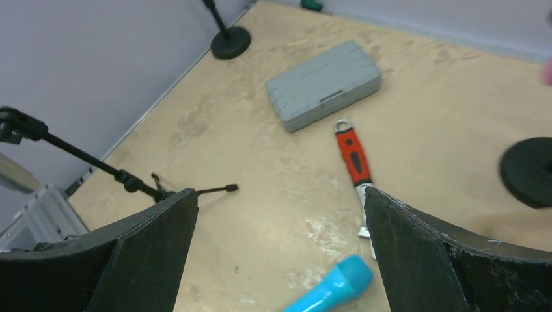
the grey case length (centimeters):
19.6
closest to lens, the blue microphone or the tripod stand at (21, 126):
tripod stand
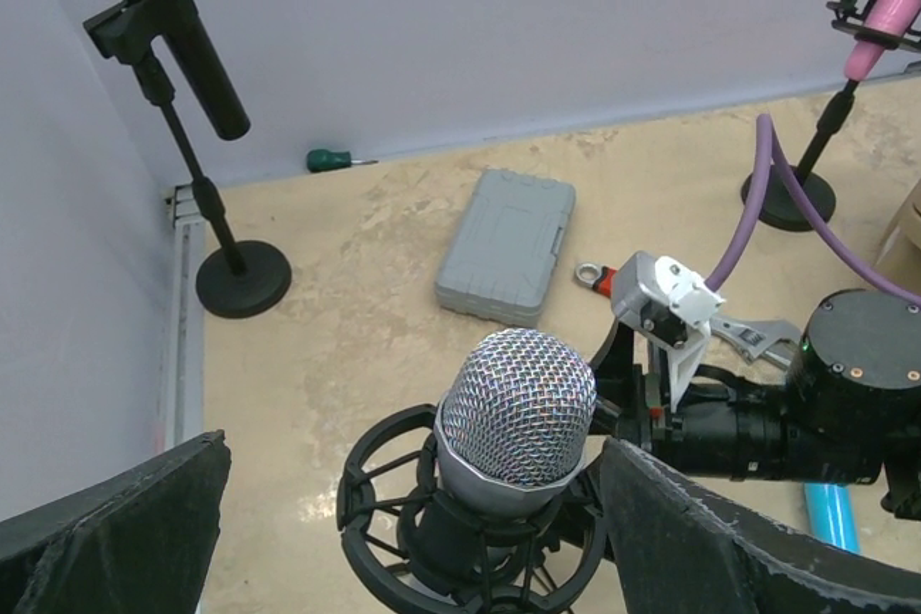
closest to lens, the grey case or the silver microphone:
silver microphone
